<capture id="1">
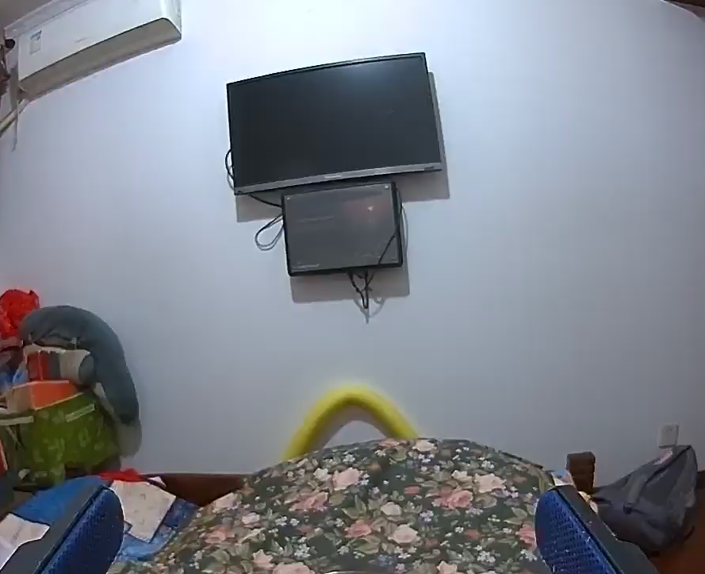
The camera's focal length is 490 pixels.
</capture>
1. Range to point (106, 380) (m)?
1.72
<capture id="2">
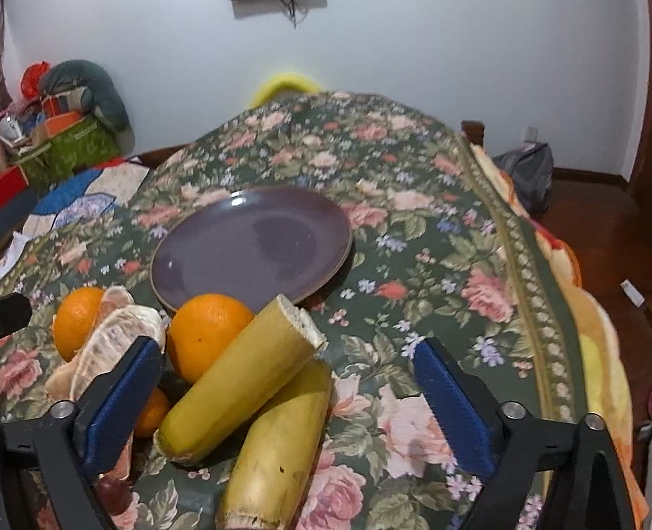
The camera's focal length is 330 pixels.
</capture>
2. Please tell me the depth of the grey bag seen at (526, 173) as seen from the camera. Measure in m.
1.19
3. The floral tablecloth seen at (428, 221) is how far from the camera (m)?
0.33
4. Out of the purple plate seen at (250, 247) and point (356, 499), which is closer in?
point (356, 499)
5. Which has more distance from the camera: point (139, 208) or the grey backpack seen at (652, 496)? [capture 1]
point (139, 208)
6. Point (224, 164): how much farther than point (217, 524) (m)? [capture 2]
0.39
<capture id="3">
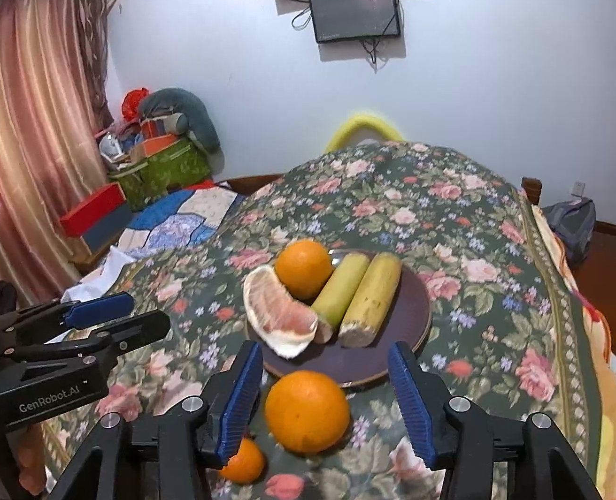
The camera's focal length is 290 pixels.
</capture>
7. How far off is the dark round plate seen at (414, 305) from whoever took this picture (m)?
0.28
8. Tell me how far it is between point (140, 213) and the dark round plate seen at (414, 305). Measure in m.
1.07
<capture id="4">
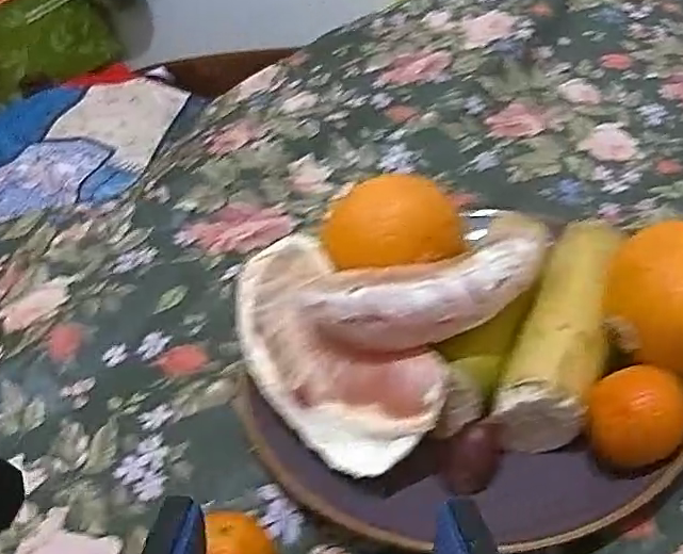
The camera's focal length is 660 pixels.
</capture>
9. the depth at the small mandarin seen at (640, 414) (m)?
0.20
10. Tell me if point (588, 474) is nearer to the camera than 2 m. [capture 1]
yes
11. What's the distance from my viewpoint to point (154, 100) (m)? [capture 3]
1.42
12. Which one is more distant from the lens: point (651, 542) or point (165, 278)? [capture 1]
point (165, 278)
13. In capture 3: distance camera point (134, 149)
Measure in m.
1.38
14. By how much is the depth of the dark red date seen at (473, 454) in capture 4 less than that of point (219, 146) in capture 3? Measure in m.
1.45
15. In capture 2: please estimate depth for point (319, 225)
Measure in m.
0.32
